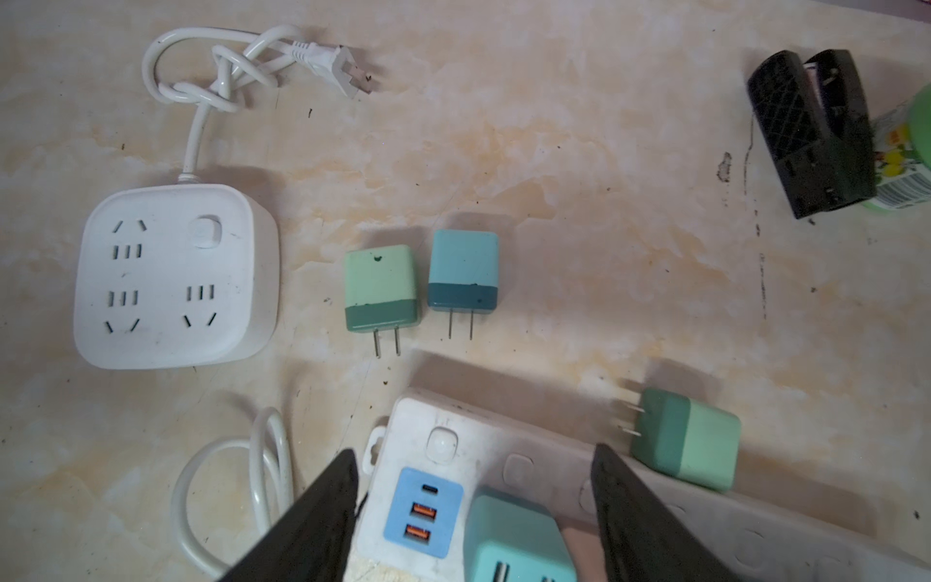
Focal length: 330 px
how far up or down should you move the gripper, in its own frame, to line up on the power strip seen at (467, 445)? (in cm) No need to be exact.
The up/down offset of the power strip seen at (467, 445) from the tool axis, in gripper coordinates, is 6 centimeters down.

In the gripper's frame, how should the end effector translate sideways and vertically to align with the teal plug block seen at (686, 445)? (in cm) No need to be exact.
You'd move 12 centimeters to the right and 7 centimeters down.

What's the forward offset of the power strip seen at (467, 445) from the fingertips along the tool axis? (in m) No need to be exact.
Around 0.06 meters forward.

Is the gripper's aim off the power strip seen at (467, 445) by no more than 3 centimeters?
no

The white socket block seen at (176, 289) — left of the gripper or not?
yes

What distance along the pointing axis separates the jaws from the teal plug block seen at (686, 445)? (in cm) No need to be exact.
Around 6 centimeters to go.

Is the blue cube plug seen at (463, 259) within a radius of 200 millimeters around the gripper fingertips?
yes

